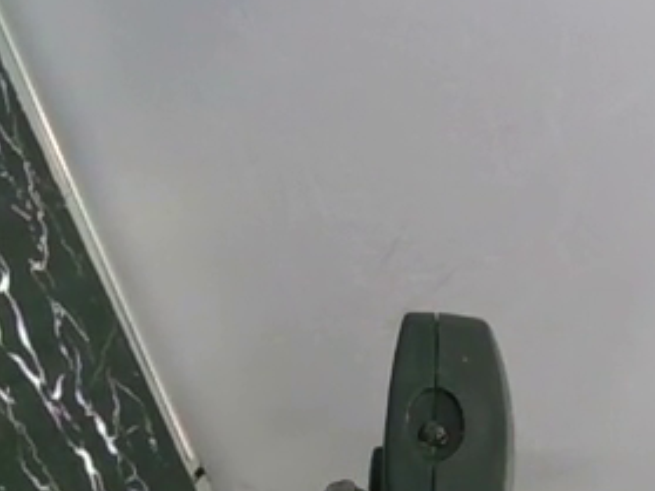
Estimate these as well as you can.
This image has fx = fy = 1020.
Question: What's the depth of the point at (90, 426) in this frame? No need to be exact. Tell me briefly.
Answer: 69 centimetres from the camera.

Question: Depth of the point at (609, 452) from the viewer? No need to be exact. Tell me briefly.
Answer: Maybe 78 centimetres.

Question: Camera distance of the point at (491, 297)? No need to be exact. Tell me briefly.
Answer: 77 centimetres, roughly.

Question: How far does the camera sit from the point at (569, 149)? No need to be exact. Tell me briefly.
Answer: Approximately 73 centimetres.

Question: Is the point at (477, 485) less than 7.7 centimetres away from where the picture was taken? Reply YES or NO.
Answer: NO

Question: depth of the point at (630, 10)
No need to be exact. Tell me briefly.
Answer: Estimated at 70 centimetres.

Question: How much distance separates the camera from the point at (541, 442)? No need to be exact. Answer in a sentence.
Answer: It's roughly 79 centimetres from the lens.

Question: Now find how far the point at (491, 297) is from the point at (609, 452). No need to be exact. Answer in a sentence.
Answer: It comes to 16 centimetres.

